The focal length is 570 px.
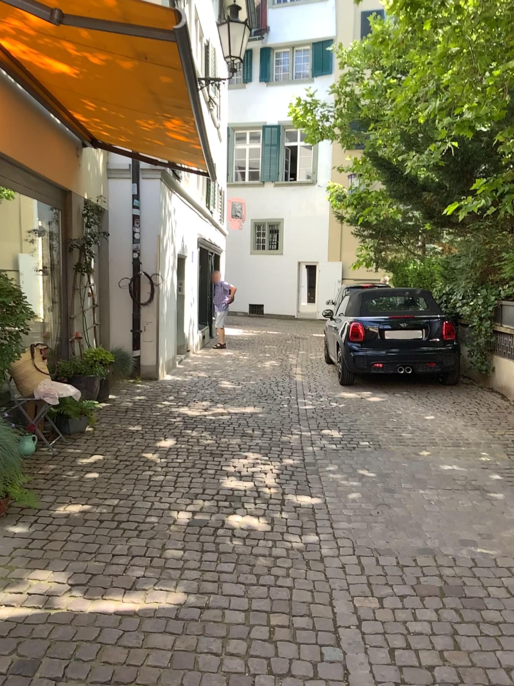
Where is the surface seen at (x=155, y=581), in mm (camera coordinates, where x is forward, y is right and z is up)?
(2717, -489, -1142)

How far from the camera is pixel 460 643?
7.66ft

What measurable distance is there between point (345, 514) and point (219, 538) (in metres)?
0.86

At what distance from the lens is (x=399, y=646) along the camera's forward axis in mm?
2322

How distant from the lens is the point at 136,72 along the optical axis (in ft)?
12.2

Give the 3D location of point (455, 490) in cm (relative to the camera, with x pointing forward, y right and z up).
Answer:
(399, 138, -104)

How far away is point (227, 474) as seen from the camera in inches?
167

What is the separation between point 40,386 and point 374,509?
263 centimetres

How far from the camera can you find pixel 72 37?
333 cm

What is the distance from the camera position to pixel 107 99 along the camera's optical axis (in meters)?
4.54

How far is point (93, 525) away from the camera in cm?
330

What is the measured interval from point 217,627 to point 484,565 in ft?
4.74

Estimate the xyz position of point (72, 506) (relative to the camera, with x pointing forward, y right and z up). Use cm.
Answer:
(354, -115, -102)

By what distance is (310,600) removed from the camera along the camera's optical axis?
263cm

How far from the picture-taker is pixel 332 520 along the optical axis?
3.52 m

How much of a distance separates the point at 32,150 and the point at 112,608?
12.9 ft

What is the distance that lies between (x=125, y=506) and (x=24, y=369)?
4.47ft
